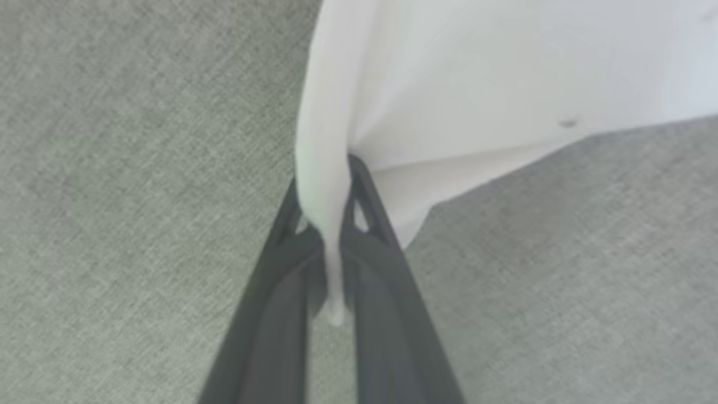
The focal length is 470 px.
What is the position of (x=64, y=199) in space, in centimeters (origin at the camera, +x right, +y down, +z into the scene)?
(-8.5, -0.1, 13.4)

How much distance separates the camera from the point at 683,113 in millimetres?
104

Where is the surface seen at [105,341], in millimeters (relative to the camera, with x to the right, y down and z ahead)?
(-81, 45, 155)

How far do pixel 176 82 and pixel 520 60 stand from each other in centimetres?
8.3

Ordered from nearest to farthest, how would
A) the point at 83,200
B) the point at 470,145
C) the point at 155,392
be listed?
the point at 470,145
the point at 83,200
the point at 155,392

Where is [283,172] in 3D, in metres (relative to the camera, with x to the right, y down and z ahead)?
(-0.020, -0.008, 0.121)

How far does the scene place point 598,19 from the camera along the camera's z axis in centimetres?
9.7

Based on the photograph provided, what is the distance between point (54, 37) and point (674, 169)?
0.157 meters

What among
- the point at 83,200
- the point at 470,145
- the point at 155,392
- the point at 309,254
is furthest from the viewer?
the point at 155,392

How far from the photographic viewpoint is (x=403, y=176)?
115 mm

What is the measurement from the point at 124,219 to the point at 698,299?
15.8 centimetres

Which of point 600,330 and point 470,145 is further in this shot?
point 600,330

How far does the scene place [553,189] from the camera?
0.377 feet

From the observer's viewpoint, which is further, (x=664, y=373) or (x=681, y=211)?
(x=664, y=373)

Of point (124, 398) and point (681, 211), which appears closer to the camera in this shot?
point (681, 211)

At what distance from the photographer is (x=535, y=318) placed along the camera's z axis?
0.133 metres

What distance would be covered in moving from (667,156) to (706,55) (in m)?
0.024

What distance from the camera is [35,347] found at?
0.530 ft

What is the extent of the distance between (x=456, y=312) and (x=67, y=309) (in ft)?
0.394

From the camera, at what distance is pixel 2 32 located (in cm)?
11.5

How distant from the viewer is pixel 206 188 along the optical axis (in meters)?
0.126

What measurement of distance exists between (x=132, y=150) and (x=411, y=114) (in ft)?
0.247

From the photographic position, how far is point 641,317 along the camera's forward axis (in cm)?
13.1
